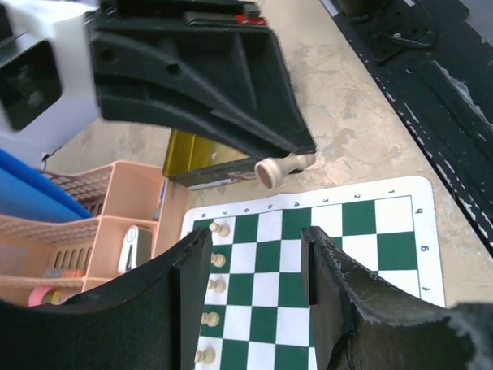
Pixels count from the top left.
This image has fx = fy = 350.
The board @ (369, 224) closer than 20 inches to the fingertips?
Yes.
